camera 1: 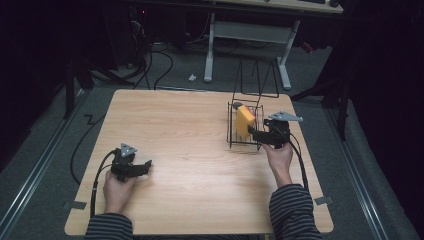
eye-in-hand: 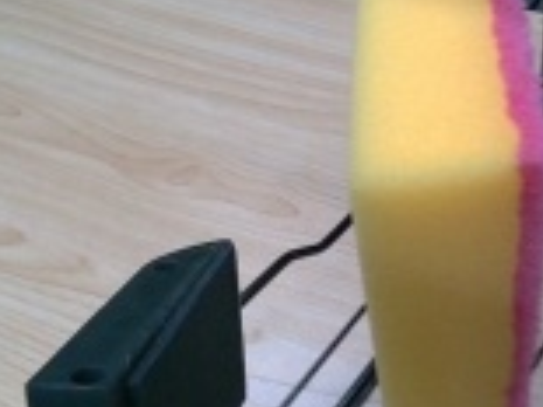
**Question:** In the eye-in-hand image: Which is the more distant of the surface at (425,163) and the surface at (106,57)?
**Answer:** surface at (106,57)

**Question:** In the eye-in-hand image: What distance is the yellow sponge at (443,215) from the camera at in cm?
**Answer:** 10.7

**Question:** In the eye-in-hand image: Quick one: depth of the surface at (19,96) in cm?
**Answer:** 41.4

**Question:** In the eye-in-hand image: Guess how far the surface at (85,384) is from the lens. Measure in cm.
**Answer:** 7.3

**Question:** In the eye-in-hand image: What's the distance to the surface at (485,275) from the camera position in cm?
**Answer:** 11.4

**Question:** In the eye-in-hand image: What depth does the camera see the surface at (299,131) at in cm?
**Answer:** 35.3

